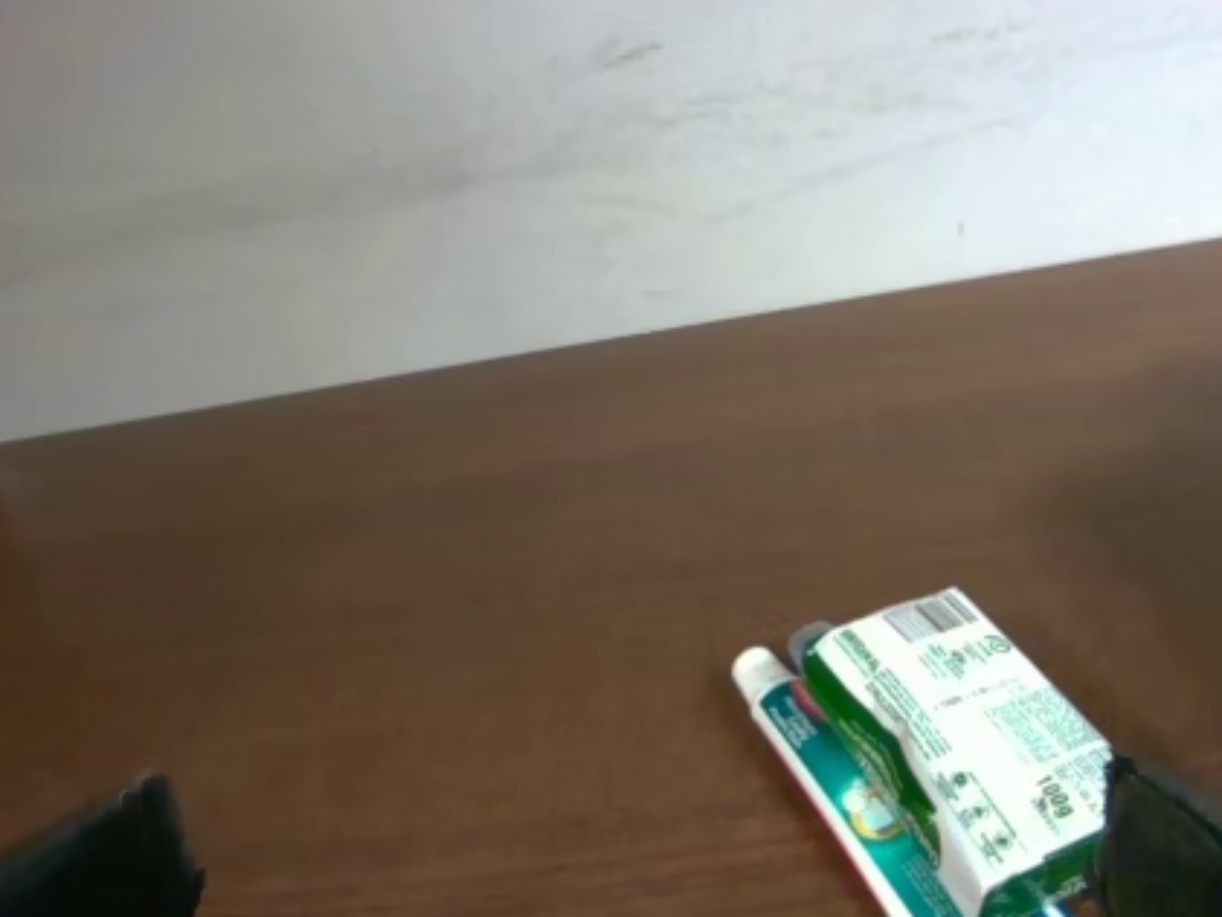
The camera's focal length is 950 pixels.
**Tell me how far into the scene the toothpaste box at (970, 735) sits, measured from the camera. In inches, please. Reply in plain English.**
In camera coordinates, the toothpaste box at (970, 735) has a depth of 9.6 inches.

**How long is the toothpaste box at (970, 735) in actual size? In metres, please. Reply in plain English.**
The length of the toothpaste box at (970, 735) is about 0.086 metres.

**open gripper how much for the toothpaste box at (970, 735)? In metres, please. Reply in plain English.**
Edge to edge, the toothpaste box at (970, 735) spans 0.053 metres.

